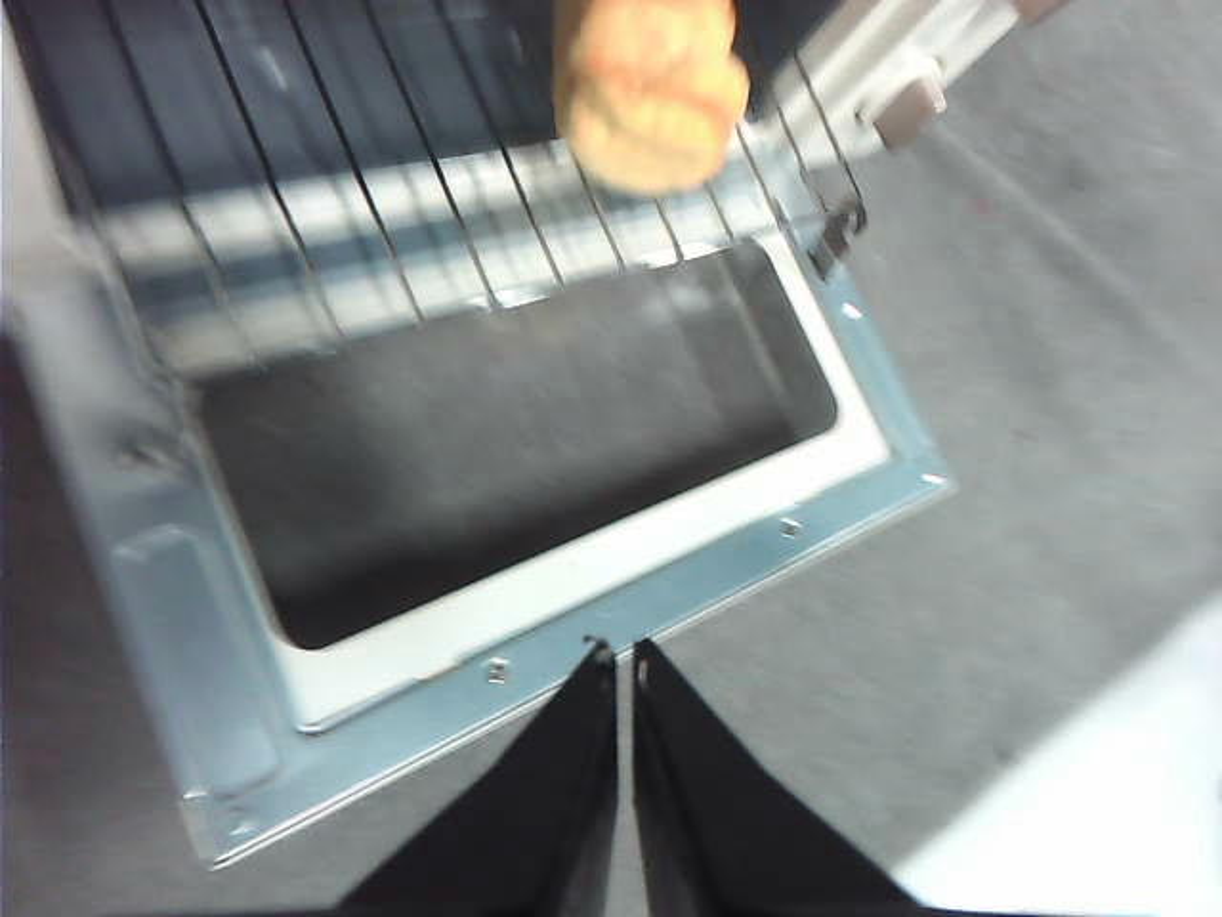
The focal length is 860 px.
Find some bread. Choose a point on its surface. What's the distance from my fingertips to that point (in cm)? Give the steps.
Where the fingertips would meet: pixel (632, 668), depth ≈ 12.3 cm
Bread: pixel (652, 86), depth ≈ 26.6 cm
Forward = object depth − fingertip depth = 26.6 − 12.3 = 14.3 cm
Right of the fingertips ≈ 0.7 cm
Down from the fingertips ≈ -14.4 cm
Distance = √(forward² + right² + down²) = √(14.3² + 0.7² + (-14.4)²) = 20.3 cm
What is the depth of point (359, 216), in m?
0.286
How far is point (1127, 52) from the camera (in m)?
0.602
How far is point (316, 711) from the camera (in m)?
0.236
